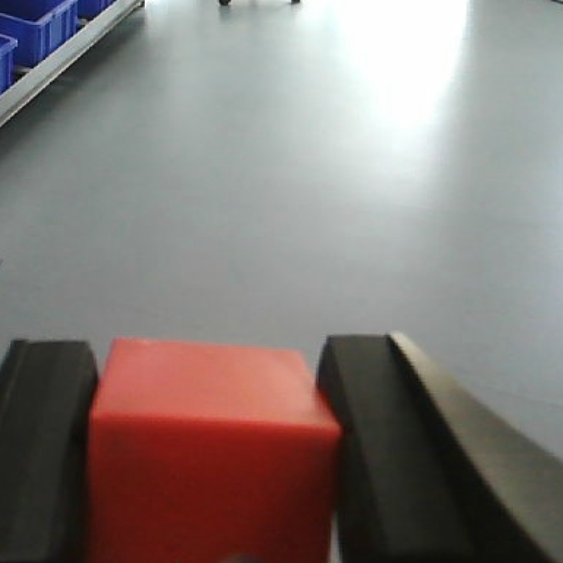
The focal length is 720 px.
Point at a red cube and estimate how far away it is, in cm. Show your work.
Position in the image: (212, 439)
Edge pixels: (88, 451), (337, 451)
Span in the image = 337 − 88 = 249 px
Actual span ≈ 3.2 cm
Depth = focal length × actual span / span in the image = 720 × 3.2 / 249 = 9.3 cm
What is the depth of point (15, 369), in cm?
10.5
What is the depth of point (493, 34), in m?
3.062
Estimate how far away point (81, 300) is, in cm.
170.1
